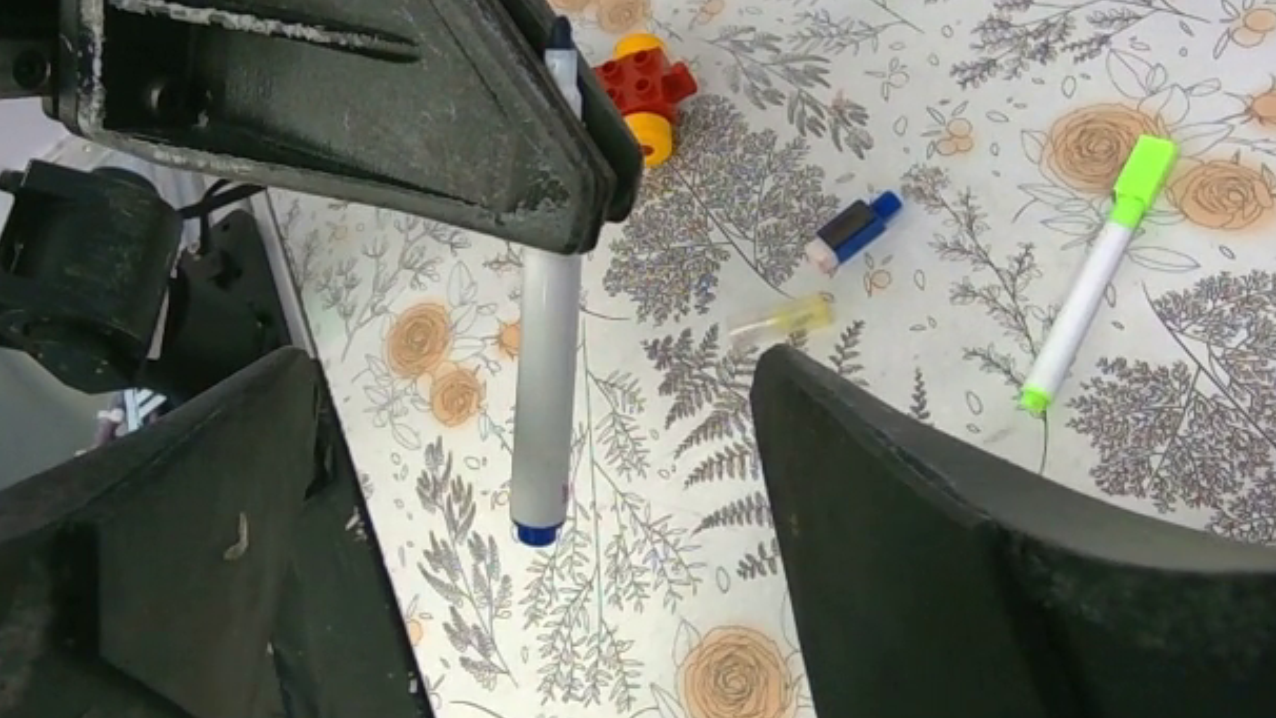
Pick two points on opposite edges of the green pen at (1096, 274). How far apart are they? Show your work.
Actual size ≈ 10.8 cm
Opposite edges: (1032, 411), (1162, 137)
Apparent size = √((1162 − 1032)² + (411 − 137)²) = 303 px
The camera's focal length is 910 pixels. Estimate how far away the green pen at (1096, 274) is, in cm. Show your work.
Distance = focal length × actual size ÷ apparent size = 910 × 10.8 ÷ 303 = 32.4 cm
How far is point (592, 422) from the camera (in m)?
0.384
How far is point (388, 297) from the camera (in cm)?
47.2
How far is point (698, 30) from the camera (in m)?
0.455
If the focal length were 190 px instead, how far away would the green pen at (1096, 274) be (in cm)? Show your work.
Distance = focal length × actual size ÷ apparent size = 190 × 10.8 ÷ 303 = 6.8 cm
